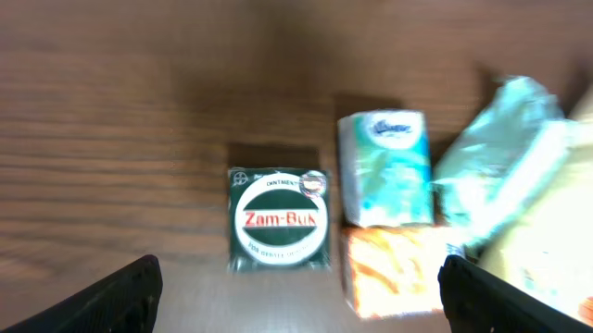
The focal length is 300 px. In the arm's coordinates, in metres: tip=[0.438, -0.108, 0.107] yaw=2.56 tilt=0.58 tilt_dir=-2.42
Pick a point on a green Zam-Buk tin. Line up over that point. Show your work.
Green Zam-Buk tin: at (279, 204)
Going straight down, the gripper lands at: (272, 237)
Error right in the image ≈ 0.004 m
Error up in the image ≈ 0.019 m
Image right, in the arm's axes = (cos(yaw), sin(yaw)) = (cos(2.56), sin(2.56)) = (-0.836, 0.549)
Image up, in the arm's axes = (-sin(yaw), cos(yaw)) = (-0.549, -0.836)
Move = error right * image right + error up * image up = 0.004 * (-0.836, 0.549) + 0.019 * (-0.549, -0.836) = (-0.014, -0.014) m
New position = tip + move = (0.438, -0.108) + (-0.014, -0.014) = (0.424, -0.122) m
Distance to move = sqrt((-0.014)^2 + (-0.014)^2) = 0.01980 m
Lined up already (within 0.02 m)? 0.01980 < 0.02, so yes
